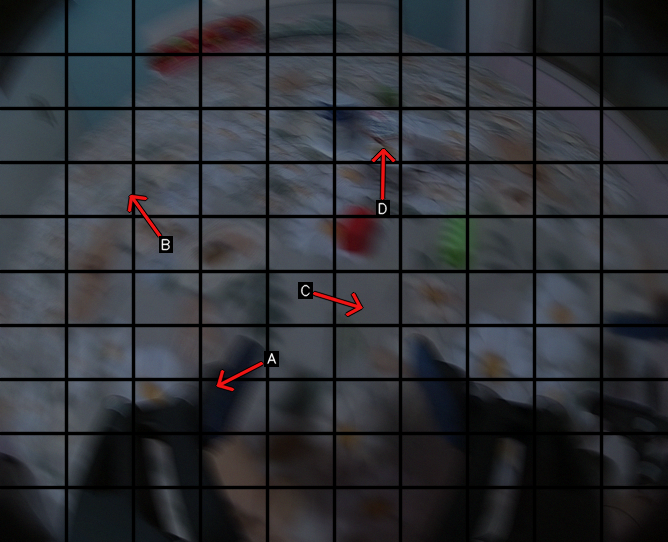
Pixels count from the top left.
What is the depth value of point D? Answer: 23 cm.
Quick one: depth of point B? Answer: 28 cm.
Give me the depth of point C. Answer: 17 cm.
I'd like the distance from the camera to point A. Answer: 8 cm.
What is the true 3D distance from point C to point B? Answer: 37 cm.
